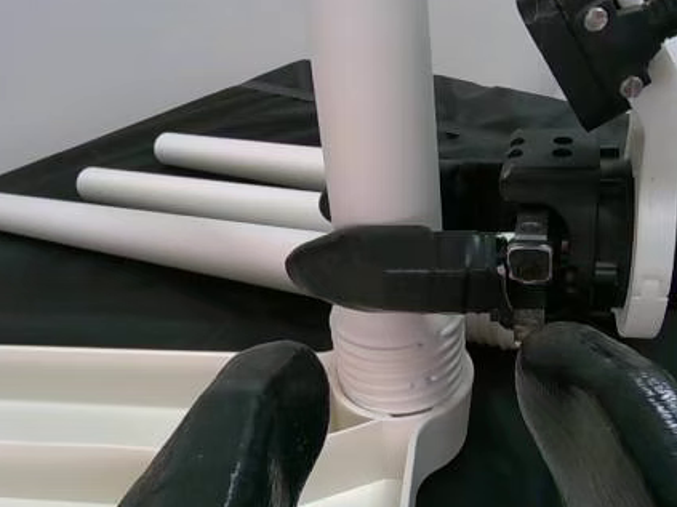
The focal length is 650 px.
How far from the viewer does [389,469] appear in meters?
0.231

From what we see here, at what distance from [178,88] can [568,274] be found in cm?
60.5

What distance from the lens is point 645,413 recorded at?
6.6 cm

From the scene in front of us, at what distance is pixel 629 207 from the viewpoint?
0.628 ft

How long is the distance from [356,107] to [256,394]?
130 millimetres

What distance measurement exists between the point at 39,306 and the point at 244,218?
0.410ft

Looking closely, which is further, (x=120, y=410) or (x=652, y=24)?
(x=120, y=410)

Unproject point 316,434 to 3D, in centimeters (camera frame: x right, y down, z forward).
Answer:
(-0.3, 2.7, 9.3)

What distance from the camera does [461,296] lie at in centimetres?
19.0

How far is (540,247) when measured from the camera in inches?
7.21

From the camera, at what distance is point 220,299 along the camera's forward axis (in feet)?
1.140

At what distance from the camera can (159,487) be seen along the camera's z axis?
0.064 meters

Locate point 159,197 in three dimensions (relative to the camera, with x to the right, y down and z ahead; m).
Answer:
(-0.116, -0.035, 0.429)

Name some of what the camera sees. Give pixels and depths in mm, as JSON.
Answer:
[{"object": "white table leg", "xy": [367, 101], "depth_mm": 191}]

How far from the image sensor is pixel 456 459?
0.248 metres

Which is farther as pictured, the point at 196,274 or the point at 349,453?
the point at 196,274

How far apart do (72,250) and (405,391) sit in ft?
0.896

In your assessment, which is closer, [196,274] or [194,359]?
[194,359]
